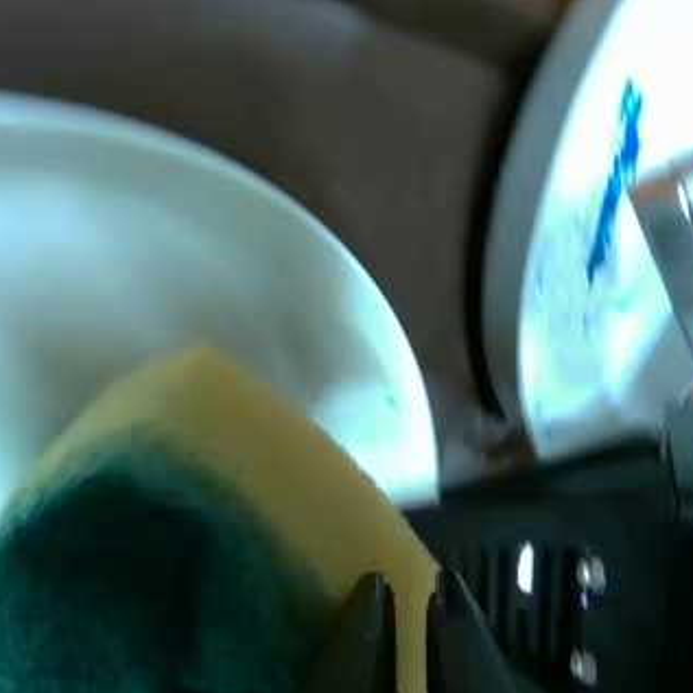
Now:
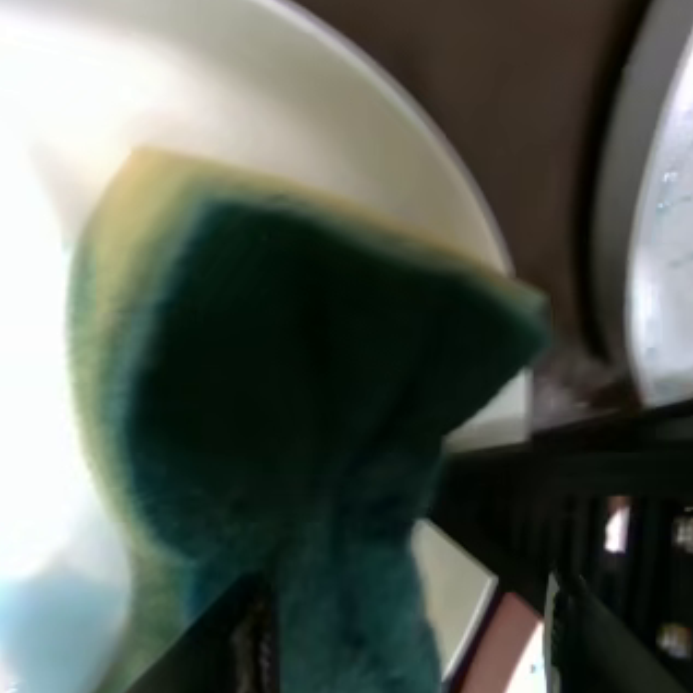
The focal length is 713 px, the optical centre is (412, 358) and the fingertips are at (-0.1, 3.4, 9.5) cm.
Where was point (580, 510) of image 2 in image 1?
[492, 560]
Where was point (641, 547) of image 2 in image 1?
[548, 589]
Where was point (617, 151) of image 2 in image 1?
[501, 236]
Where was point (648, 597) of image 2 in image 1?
[557, 631]
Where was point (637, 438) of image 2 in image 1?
[537, 490]
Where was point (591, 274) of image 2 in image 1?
[483, 343]
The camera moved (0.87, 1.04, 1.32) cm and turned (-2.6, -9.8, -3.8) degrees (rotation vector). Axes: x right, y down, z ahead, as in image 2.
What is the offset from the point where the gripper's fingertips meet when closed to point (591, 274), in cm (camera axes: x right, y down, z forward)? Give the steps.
In image 1: (483, 343)
Lens distortion: small
With the camera's turn undone = (483, 343) rotated by (2.6, 9.8, 3.8) degrees = (612, 319)
Parallax in y = 319 - 274 = 45 px
Pixels from centre = 319 - 358 = -39 px
Depth = (focal length × move down - pixels from centre × move ahead) / parallax = (713 × 1.04 - (-39) × 1.32) / 45 = (741.52 - (-51.48)) / 45 = 793 / 45 = 17.6 cm
Right of the camera = (x - centre x) × depth / focal length = (591 - 412) × 17.6 / 713 = 4.4 cm
Down from the camera = (y - centre y) × depth / focal length = (274 - 358) × 17.6 / 713 = -2.1 cm
From the fingertips = (right, down, depth) - fingertips = (4.4, -2.1, 17.6) - (-0.1, 3.4, 9.5) = (4.5, -5.5, 8.1) cm
If I closed now, would that point be between the fingertips? no
